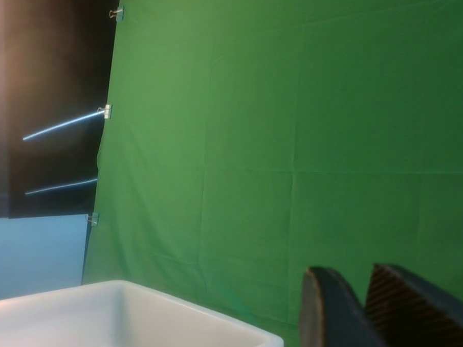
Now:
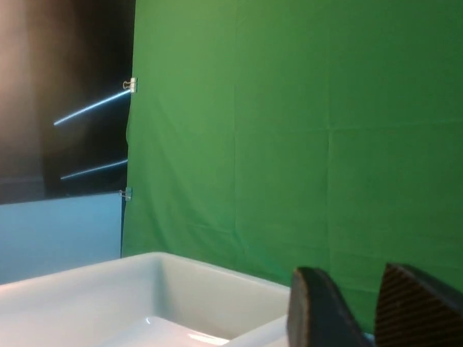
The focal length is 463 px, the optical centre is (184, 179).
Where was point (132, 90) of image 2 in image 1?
[105, 115]
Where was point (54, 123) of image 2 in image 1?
[23, 138]
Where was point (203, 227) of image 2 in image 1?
[167, 258]
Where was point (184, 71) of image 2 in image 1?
[159, 102]
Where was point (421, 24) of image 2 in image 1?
[384, 80]
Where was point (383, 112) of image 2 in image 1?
[346, 160]
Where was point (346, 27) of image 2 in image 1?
[315, 76]
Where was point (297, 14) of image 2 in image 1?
[270, 59]
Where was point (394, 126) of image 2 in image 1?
[355, 174]
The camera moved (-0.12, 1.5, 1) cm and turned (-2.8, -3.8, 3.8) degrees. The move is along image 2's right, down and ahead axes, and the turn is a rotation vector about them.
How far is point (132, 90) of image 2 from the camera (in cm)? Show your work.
Match in image 1: (105, 115)
Lens distortion: small
With the camera's turn undone = (105, 115) rotated by (2.8, 3.8, -3.8) degrees = (131, 97)
Disparity in y = 97 − 90 = 7 px, too small to triangulate
Depth ≈ 109.7 cm
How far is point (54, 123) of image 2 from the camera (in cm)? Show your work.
Match in image 1: (23, 138)
Lens distortion: small
With the camera's turn undone = (23, 138) rotated by (2.8, 3.8, -3.8) degrees = (53, 126)
Disparity in y = 126 − 123 = 3 px, too small to triangulate
Depth ≈ 114.9 cm
